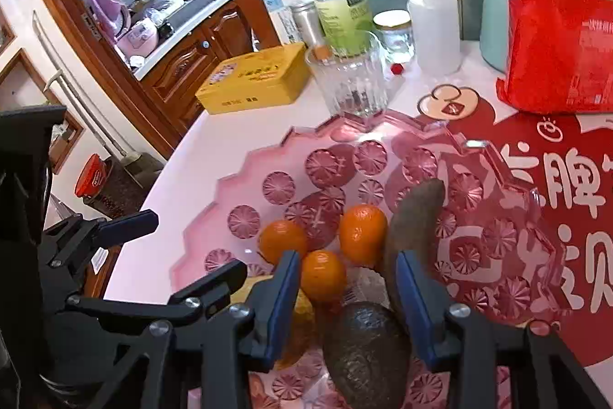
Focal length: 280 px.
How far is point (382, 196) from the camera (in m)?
0.24
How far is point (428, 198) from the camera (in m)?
0.19
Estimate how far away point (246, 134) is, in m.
0.38
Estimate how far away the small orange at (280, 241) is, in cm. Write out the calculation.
Physical size ~ 4.0 cm
Opposite edges: (258, 247), (306, 235)
Size in pixels = sqrt((306 - 258)**2 + (247 - 235)**2) = 49 px
Distance = focal length * physical size / size in pixels = 280 * 4.0 / 49 = 22.9 cm
